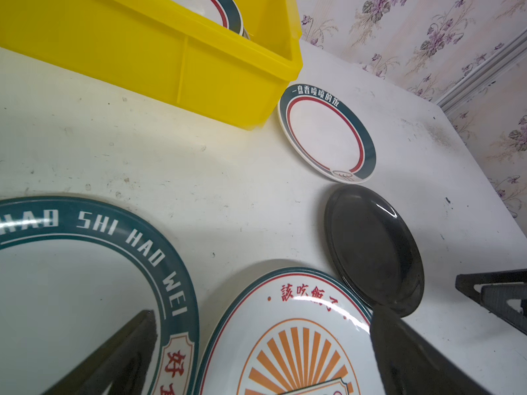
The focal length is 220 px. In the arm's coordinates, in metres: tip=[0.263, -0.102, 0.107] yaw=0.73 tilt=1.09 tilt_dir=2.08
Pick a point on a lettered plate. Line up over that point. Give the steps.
Lettered plate: at (62, 265)
Going straight down, the gripper lands at: (218, 335)
Gap right in the image ≈ -0.106 m
Gap up in the image ≈ 0.036 m
Image right, in the arm's axes = (cos(yaw), sin(yaw)) = (cos(0.73), sin(0.73)) = (0.745, 0.667)
Image up, in the arm's axes = (-sin(yaw), cos(yaw)) = (-0.667, 0.745)
Move = gap right * image right + gap up * image up = -0.106 * (0.745, 0.667) + 0.036 * (-0.667, 0.745) = (-0.103, -0.044) m
Target = tip + move = (0.263, -0.102) + (-0.103, -0.044) = (0.160, -0.146) m
Distance to move = sqrt((-0.103)^2 + (-0.044)^2) = 0.112 m
Lined up before moving (within 0.02 m)? 0.112 >= 0.02, so no
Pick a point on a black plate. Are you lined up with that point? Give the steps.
Black plate: at (373, 250)
Going straight down, the gripper lands at: (218, 335)
Gap right in the image ≈ 0.190 m
Gap up in the image ≈ 0.090 m
Image right, in the arm's axes = (cos(yaw), sin(yaw)) = (cos(0.73), sin(0.73)) = (0.745, 0.667)
Image up, in the arm's axes = (-sin(yaw), cos(yaw)) = (-0.667, 0.745)
Move = gap right * image right + gap up * image up = 0.190 * (0.745, 0.667) + 0.090 * (-0.667, 0.745) = (0.082, 0.194) m
Target = tip + move = (0.263, -0.102) + (0.082, 0.194) = (0.345, 0.092) m
Distance to move = sqrt(0.082^2 + 0.194^2) = 0.211 m
Lined up (within 0.02 m)? 0.211 >= 0.02, so no
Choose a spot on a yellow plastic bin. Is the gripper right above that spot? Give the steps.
Yellow plastic bin: at (145, 45)
Going straight down, the gripper lands at: (218, 335)
Gap right in the image ≈ -0.100 m
Gap up in the image ≈ 0.202 m
Image right, in the arm's axes = (cos(yaw), sin(yaw)) = (cos(0.73), sin(0.73)) = (0.745, 0.667)
Image up, in the arm's axes = (-sin(yaw), cos(yaw)) = (-0.667, 0.745)
Move = gap right * image right + gap up * image up = -0.100 * (0.745, 0.667) + 0.202 * (-0.667, 0.745) = (-0.209, 0.084) m
Target = tip + move = (0.263, -0.102) + (-0.209, 0.084) = (0.054, -0.018) m
Distance to move = sqrt((-0.209)^2 + 0.084^2) = 0.225 m
Lined up (within 0.02 m)? 0.225 >= 0.02, so no
